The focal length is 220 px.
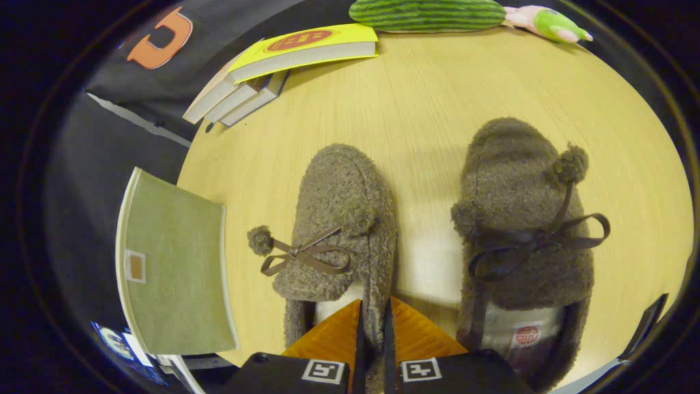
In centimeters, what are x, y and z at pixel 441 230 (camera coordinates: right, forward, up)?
(7.0, 15.6, -2.9)

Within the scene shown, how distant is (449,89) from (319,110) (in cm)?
18.8

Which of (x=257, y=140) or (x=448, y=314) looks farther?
(x=257, y=140)

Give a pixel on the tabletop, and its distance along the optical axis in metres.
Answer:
(421, 100), 0.223 metres

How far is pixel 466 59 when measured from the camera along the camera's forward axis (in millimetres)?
223

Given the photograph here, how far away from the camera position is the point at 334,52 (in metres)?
0.30

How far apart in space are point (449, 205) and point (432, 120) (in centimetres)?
10.9

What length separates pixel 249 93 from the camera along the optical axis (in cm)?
36.0

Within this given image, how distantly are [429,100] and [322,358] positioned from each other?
0.896ft

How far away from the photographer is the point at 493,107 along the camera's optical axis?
0.17 m

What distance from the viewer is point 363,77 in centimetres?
29.9

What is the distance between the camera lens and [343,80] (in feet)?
1.06

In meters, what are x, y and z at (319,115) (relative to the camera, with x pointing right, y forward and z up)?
(-0.047, 0.302, 0.138)

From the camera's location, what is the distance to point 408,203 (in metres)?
0.18

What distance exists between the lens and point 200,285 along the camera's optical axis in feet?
0.73

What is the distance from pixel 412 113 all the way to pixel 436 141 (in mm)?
56

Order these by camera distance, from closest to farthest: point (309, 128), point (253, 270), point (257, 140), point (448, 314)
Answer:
point (448, 314)
point (253, 270)
point (309, 128)
point (257, 140)

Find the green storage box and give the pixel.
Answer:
[174, 264]

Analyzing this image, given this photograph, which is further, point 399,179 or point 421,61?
point 421,61
